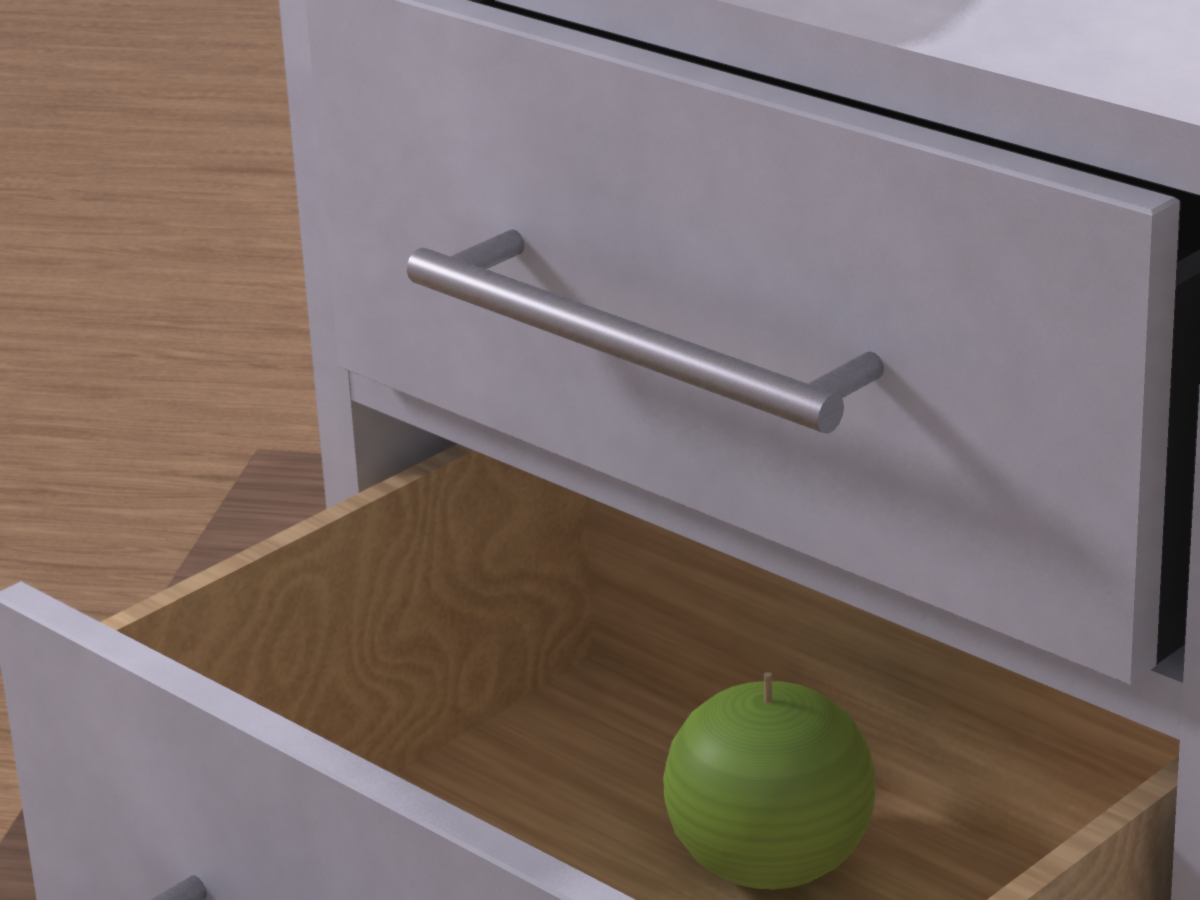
the point at (191, 13) camera depth: 4456 mm
the point at (44, 734) z distance from camera: 920 mm
closer to camera (the point at (1182, 846) vs the point at (505, 693)): the point at (1182, 846)
point-to-point distance the point at (1182, 846)–the point at (44, 734): 343 mm
the point at (156, 838)–the point at (172, 769) distance: 32 mm
sensor-to-point at (172, 769) distance: 874 mm
the point at (191, 13) to the point at (505, 693) straight line: 3490 mm
distance camera to the point at (156, 838): 895 mm
